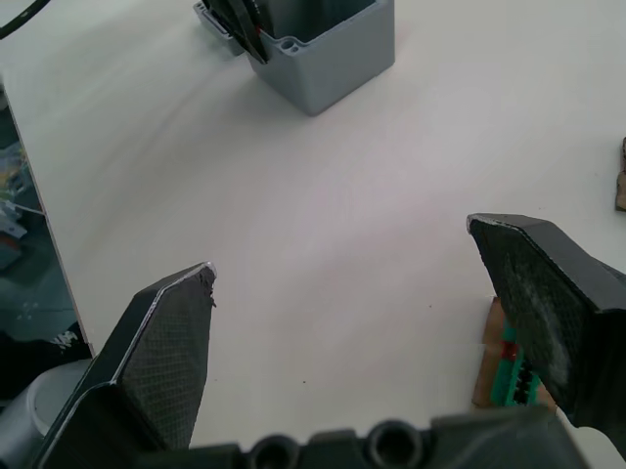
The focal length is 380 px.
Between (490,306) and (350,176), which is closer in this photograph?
(490,306)

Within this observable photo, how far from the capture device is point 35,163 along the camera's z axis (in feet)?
0.81

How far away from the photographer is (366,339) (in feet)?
0.50

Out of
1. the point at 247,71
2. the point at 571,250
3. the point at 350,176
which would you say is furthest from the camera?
the point at 247,71

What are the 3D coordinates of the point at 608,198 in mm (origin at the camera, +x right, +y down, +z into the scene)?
(128, -15, 169)

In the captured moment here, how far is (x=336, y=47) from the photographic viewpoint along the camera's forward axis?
212mm

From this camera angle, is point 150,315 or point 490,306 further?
point 490,306

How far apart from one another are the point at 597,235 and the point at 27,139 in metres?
0.34

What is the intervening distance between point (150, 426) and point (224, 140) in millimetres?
184

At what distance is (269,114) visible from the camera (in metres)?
0.23

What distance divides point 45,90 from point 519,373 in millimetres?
352

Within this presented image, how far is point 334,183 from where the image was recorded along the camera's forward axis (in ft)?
0.64

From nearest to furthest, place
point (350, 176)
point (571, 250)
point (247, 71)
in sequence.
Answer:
point (571, 250)
point (350, 176)
point (247, 71)

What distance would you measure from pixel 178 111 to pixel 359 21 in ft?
0.41

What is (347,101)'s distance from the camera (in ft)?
0.73

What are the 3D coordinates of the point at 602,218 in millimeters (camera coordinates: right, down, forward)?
(122, -6, 165)

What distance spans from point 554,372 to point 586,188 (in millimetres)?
136

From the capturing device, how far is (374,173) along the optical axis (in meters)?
0.19

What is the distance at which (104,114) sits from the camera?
10.18 inches

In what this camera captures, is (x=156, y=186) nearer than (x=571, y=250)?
No

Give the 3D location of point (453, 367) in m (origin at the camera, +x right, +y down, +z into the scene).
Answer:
(0.050, 0.050, 0.142)

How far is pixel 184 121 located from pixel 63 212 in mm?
88

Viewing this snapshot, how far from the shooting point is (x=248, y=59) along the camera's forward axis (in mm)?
255
